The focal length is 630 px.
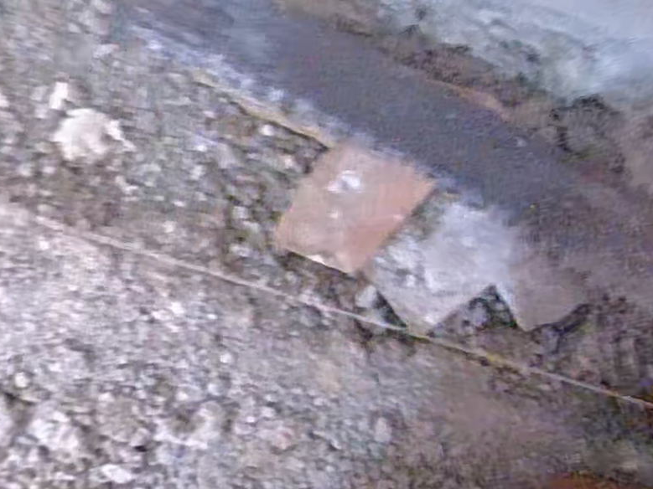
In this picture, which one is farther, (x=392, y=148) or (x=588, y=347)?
(x=588, y=347)

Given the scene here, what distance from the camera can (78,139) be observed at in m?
0.409

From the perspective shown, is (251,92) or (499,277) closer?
(251,92)

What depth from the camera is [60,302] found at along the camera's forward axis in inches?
15.65

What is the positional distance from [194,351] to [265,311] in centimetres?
5.5

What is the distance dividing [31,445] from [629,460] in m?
0.412

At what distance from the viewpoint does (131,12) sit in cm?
37.9

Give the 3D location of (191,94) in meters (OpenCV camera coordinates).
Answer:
(-0.090, -0.100, 0.418)

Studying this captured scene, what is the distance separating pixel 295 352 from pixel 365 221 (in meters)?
0.101

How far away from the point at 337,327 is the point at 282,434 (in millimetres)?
82

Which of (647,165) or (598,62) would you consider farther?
(647,165)

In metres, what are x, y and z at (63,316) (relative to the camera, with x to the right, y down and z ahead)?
(-0.170, 0.047, 0.401)

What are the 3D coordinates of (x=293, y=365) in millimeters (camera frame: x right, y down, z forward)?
(-22, 82, 429)

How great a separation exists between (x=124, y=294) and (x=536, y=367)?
29.0cm

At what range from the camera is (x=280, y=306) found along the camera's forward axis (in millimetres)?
423

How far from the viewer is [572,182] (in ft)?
1.438

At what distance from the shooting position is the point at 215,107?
1.380 feet

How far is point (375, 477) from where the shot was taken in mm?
448

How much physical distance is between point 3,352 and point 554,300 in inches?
14.75

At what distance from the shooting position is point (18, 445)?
1.390 ft

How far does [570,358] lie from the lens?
0.464m
